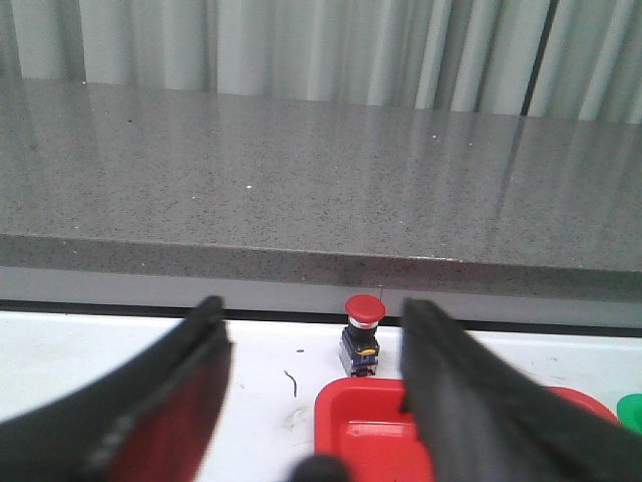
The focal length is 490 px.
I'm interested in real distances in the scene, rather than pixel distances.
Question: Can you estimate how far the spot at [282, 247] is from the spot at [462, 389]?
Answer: ~43.5 cm

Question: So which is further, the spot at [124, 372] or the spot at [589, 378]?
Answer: The spot at [589, 378]

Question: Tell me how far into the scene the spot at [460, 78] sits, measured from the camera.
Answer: ~110.7 cm

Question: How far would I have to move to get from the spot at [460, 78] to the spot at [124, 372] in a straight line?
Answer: ~113.5 cm

